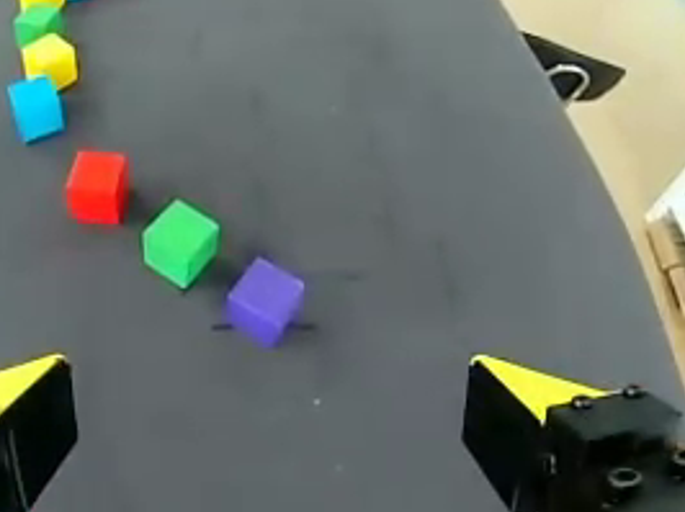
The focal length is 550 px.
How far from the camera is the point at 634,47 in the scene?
2301 mm

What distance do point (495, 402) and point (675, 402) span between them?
0.988 feet

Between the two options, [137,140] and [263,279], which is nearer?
[263,279]

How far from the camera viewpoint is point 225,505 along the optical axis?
9.22 inches

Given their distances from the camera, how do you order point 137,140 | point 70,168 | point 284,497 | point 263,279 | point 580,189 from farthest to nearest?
point 580,189 > point 137,140 > point 70,168 > point 263,279 > point 284,497

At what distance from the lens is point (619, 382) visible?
1.038 ft

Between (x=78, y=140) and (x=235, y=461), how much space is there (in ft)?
0.763

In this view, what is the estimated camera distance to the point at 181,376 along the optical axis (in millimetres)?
264

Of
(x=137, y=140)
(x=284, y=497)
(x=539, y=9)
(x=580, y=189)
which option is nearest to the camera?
(x=284, y=497)

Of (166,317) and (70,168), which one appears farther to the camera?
(70,168)

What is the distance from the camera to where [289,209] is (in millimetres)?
338

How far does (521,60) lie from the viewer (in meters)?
0.500

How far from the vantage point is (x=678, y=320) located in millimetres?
1359

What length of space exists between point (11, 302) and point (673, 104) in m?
2.579

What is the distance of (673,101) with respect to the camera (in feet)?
6.856

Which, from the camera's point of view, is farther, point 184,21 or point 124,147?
point 184,21

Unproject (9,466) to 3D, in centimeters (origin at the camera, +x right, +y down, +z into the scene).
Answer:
(-5.6, 3.9, 7.7)

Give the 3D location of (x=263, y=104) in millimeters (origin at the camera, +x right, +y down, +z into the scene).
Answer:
(-57, -111, 386)

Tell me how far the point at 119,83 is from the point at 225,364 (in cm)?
23.1

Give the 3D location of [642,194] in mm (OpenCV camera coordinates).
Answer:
(1033, -176, 1660)

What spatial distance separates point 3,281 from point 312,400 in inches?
7.18

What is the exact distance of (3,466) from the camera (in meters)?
0.075

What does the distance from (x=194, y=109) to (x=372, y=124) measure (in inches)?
5.18
